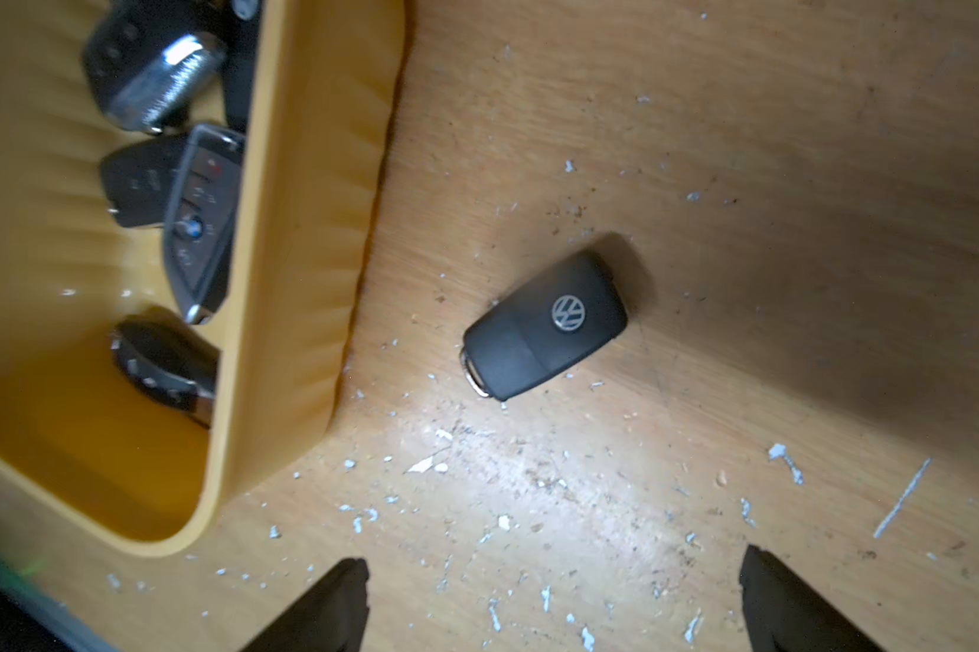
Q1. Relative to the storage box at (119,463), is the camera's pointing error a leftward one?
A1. no

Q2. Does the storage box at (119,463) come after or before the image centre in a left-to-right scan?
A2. before

